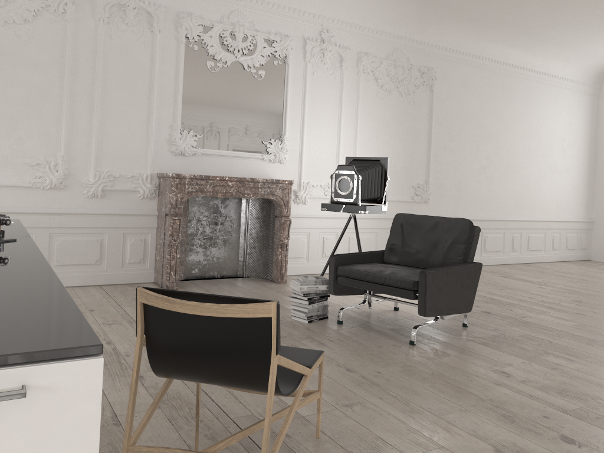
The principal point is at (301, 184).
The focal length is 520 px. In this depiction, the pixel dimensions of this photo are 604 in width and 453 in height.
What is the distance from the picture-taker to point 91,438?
0.87 m

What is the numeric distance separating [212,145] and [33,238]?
7.03 feet

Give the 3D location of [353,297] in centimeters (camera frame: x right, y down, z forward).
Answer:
(55, 122, 564)

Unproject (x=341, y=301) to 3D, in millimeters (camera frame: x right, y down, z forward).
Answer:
(407, 1212, 5406)

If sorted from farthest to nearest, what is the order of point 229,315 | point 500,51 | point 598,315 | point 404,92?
point 500,51
point 404,92
point 598,315
point 229,315

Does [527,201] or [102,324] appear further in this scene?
[527,201]

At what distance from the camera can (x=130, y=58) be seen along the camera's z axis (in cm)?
571

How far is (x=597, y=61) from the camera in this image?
385 inches

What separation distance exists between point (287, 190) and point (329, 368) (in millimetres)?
3080

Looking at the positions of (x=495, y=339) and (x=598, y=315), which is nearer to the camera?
(x=495, y=339)

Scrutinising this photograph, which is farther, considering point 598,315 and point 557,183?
point 557,183

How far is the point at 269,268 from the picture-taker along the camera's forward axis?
642 cm

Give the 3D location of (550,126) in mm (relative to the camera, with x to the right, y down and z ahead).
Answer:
(4581, -1076, 9631)

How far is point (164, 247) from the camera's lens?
5.62m

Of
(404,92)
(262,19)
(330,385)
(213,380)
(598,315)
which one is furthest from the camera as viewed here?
(404,92)

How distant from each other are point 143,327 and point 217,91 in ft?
15.2

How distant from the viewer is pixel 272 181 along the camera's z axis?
611 centimetres

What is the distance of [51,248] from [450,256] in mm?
3953

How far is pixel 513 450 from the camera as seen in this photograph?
241 centimetres

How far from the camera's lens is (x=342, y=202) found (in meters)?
5.20

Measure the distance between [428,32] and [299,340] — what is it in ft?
18.4

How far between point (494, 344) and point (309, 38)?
447 cm

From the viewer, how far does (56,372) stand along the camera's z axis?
2.77ft
